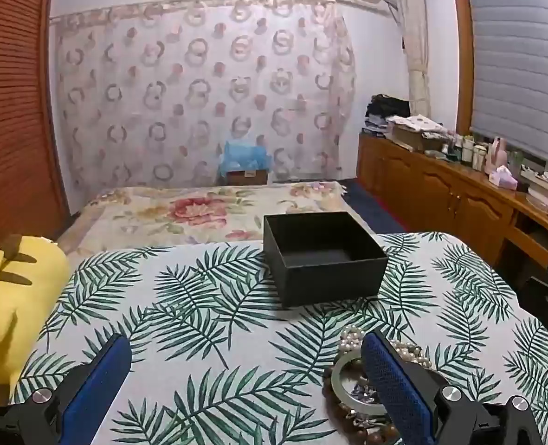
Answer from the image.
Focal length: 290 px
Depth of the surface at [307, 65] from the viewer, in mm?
1986mm

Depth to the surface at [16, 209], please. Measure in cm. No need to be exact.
71cm

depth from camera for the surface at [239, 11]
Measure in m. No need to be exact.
1.71m

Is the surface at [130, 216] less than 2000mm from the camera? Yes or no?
yes

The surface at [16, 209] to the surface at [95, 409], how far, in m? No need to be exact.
1.09m

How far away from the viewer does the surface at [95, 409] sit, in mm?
62mm

